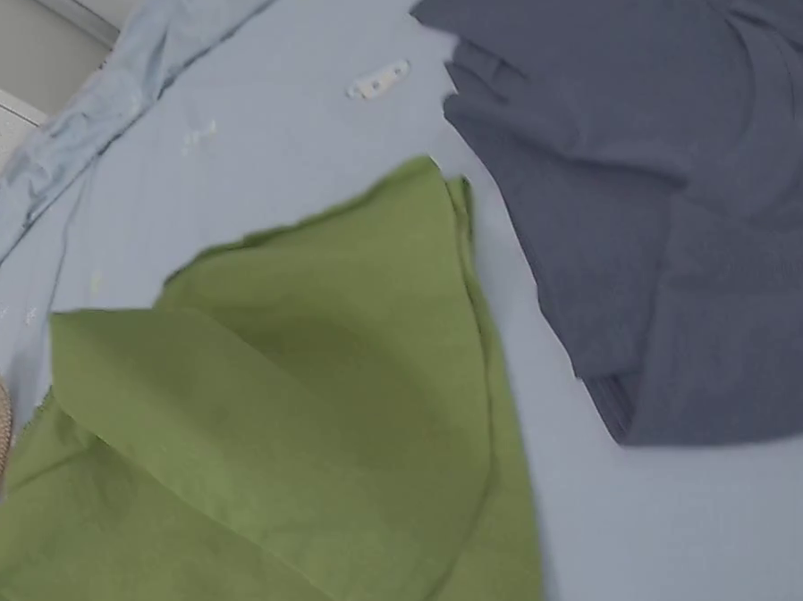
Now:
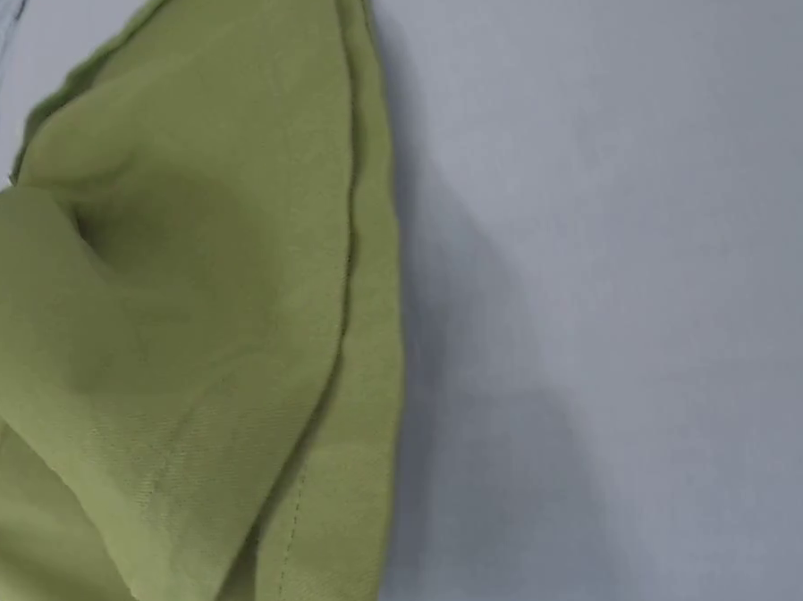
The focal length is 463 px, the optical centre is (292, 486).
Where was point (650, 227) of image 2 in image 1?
out of view
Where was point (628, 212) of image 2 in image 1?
out of view
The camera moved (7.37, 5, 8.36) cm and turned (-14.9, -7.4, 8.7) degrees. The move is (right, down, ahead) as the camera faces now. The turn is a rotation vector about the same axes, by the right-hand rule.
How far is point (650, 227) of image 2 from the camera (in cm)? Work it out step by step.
In image 1: out of view, so can't triangulate
Depth ≈ 5.9 cm
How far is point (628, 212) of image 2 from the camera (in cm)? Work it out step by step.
In image 1: out of view, so can't triangulate
Depth ≈ 6.1 cm
